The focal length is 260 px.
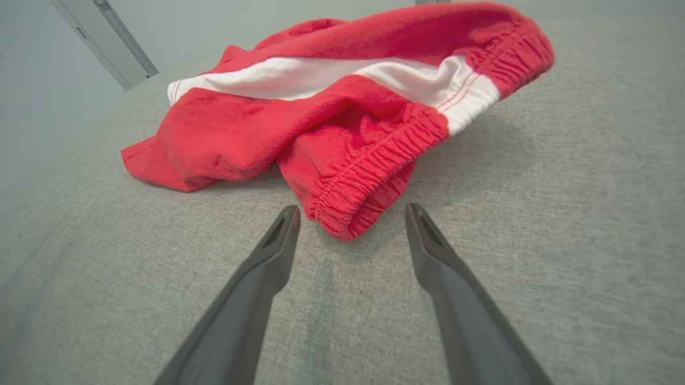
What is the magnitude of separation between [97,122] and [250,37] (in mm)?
502

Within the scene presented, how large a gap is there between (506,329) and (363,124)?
0.10 m

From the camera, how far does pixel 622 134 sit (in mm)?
132

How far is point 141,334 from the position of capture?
138 millimetres

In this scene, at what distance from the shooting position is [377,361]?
0.331ft

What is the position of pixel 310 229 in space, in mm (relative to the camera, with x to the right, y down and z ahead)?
(-17, 20, 143)

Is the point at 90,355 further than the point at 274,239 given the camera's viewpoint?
Yes

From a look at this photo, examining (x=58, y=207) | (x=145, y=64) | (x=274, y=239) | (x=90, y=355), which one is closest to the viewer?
(x=274, y=239)

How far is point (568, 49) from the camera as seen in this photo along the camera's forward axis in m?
0.20

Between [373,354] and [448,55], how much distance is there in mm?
133

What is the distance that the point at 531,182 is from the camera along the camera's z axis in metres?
0.13

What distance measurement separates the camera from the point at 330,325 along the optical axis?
0.370 feet

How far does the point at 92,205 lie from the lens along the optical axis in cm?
22.5

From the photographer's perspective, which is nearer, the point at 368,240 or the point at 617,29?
the point at 368,240

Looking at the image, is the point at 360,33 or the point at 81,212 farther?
the point at 81,212

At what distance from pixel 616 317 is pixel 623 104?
12.8cm

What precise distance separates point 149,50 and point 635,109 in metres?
1.25

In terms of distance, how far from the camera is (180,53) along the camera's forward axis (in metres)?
0.88

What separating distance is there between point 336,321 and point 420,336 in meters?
0.03

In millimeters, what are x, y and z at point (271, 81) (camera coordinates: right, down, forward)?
(-42, -67, 157)

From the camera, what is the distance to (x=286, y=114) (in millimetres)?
145

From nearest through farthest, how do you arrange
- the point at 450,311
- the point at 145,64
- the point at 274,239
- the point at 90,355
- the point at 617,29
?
the point at 450,311
the point at 274,239
the point at 90,355
the point at 617,29
the point at 145,64

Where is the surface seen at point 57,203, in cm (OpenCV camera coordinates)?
(-28.2, 1.1, 24.9)
